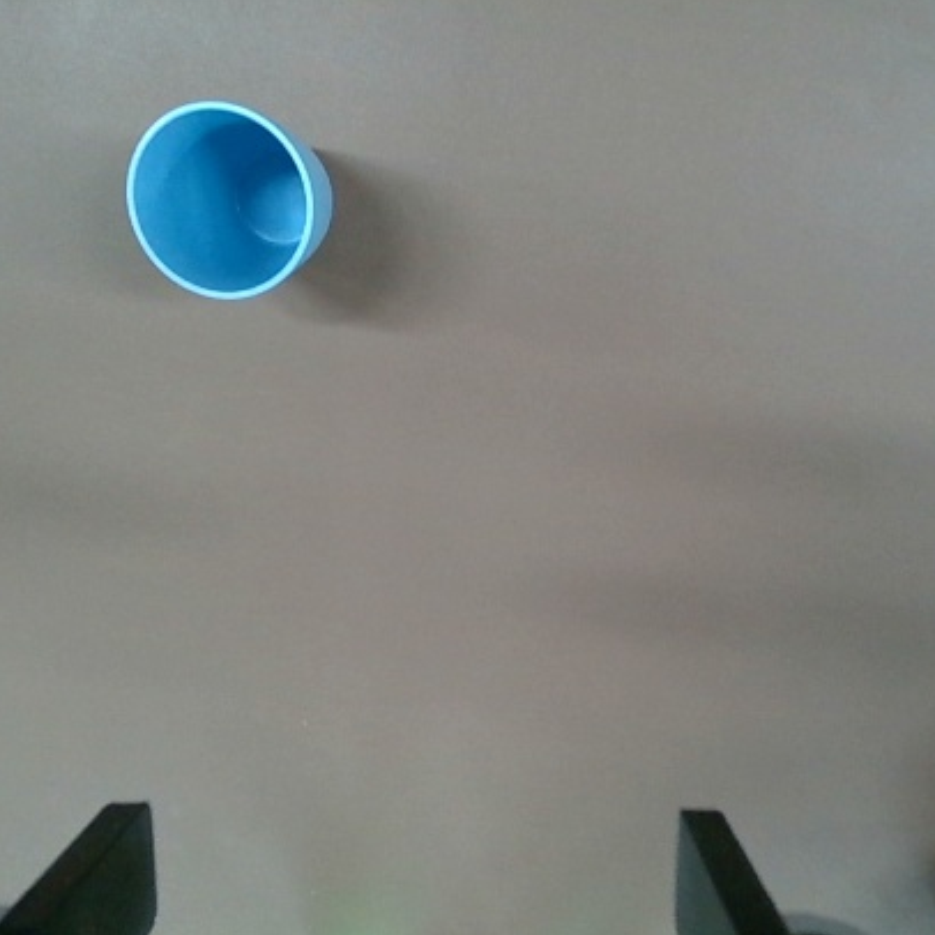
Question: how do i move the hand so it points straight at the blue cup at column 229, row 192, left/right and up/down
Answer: left by 11.7 centimeters, up by 18.6 centimeters

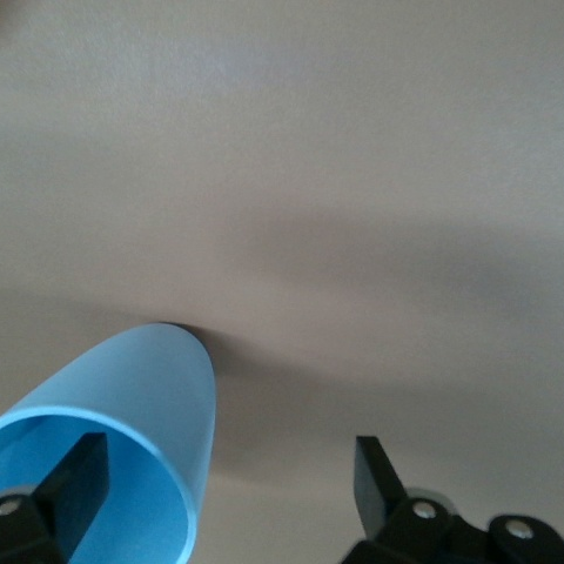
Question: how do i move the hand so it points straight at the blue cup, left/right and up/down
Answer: left by 3.2 centimeters, up by 2.5 centimeters

